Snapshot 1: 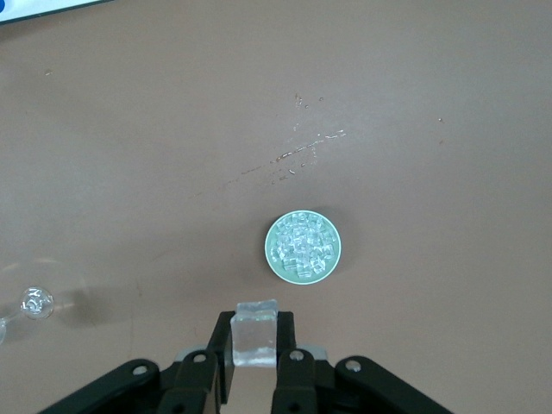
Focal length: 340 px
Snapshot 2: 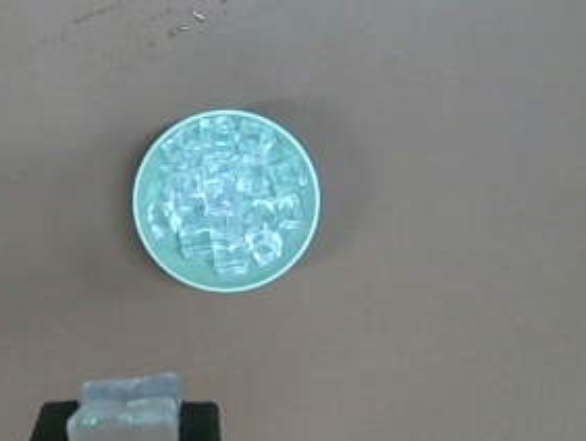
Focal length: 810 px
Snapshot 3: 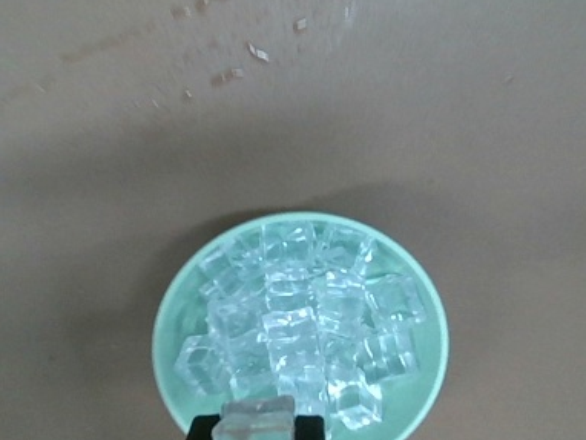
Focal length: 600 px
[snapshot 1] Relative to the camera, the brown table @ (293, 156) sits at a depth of 62.4 cm.
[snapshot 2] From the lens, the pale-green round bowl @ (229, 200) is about 59.0 cm away.
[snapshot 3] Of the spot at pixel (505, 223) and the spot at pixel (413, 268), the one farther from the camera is the spot at pixel (505, 223).
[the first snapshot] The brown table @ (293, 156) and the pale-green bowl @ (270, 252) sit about 18.2 cm from each other.
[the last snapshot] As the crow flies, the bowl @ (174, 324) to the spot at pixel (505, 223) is 17.8 cm.
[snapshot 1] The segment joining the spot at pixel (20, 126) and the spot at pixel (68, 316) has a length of 38.8 cm.
